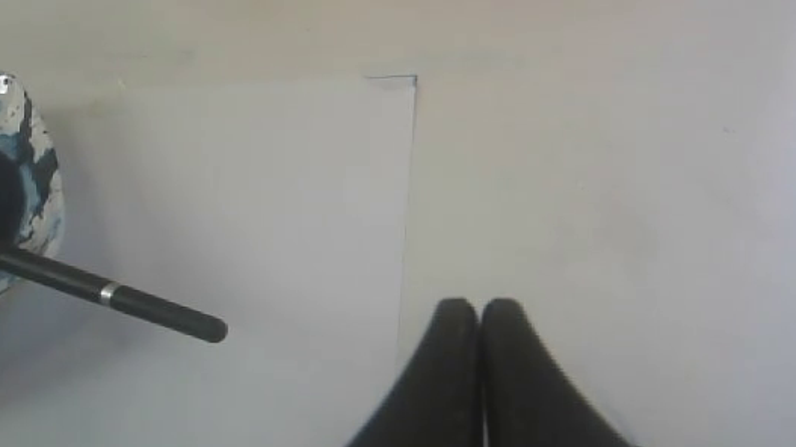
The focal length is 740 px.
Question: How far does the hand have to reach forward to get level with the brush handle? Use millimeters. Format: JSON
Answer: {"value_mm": 173}

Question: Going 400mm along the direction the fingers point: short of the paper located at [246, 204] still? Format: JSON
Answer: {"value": false}

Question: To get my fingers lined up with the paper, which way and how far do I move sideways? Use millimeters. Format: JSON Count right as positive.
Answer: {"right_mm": -114}

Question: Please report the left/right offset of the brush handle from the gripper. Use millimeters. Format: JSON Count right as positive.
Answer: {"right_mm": -179}

